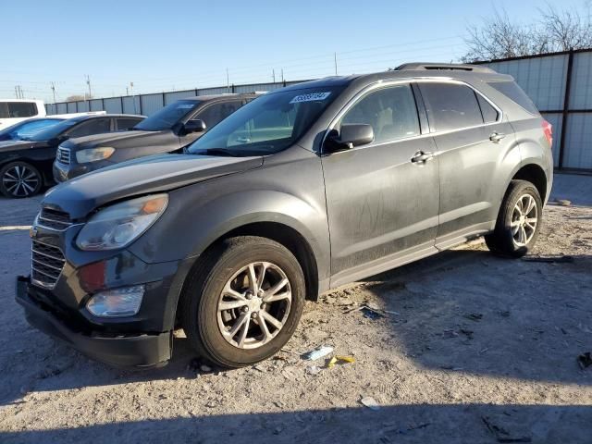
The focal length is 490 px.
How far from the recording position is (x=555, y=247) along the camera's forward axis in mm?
5422

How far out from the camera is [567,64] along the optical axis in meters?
10.7

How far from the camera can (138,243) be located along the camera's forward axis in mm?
2713

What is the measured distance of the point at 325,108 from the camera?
11.9ft

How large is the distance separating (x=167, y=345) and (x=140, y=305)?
30 cm

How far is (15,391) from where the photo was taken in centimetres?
300

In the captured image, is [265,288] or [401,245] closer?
[265,288]

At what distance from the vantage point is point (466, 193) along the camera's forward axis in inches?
170

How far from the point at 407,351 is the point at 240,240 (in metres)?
1.34

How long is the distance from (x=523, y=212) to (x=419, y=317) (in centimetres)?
200

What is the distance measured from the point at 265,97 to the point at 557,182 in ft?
25.5

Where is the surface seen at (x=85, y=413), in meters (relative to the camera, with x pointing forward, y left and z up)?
(2.75, 1.17, -1.07)

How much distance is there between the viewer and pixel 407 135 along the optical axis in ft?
13.1

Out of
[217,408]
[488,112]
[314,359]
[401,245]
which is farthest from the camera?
[488,112]

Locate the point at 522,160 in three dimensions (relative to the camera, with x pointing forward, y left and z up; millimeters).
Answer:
(4793, -2190, 596)

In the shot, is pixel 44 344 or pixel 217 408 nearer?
pixel 217 408

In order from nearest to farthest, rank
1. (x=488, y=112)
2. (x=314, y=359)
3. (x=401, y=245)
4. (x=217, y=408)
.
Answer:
(x=217, y=408) < (x=314, y=359) < (x=401, y=245) < (x=488, y=112)

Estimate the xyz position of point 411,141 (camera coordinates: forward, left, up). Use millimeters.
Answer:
(3957, -921, 647)

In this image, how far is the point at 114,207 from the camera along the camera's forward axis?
2826mm

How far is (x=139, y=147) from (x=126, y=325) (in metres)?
5.13

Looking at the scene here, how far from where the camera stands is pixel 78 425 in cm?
265

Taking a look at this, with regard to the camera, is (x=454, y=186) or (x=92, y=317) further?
(x=454, y=186)

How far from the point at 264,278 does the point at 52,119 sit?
1254 cm
